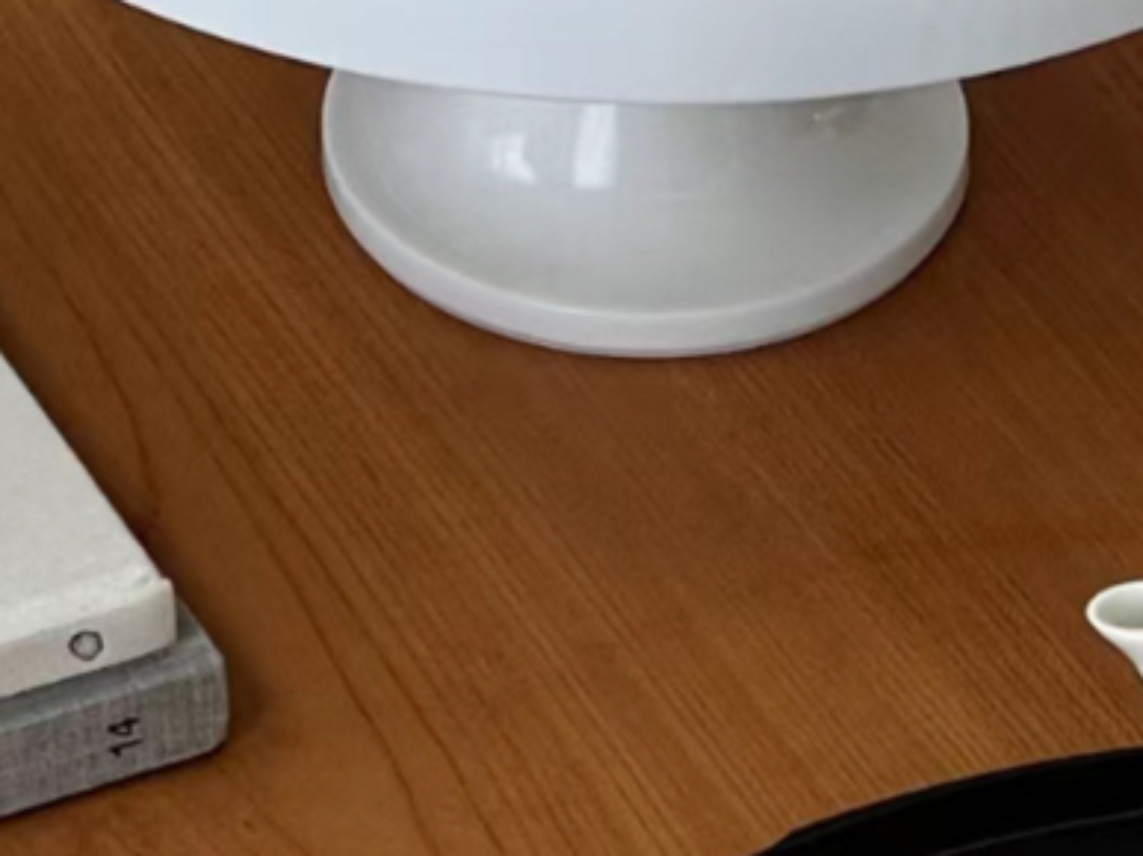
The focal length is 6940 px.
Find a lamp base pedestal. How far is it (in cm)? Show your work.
Position in the image: (645, 208)
Edge pixels: (338, 202), (955, 214)
Size in pixels = √((955 − 338)² + (214 − 202)²) = 617 px
True size ≈ 12.3 cm
Depth = focal length × true size ÷ size in pixels = 6940 × 12.3 ÷ 617 = 138.4 cm
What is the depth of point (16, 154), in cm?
142.1
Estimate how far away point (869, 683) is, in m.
1.324
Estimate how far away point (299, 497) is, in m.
1.351
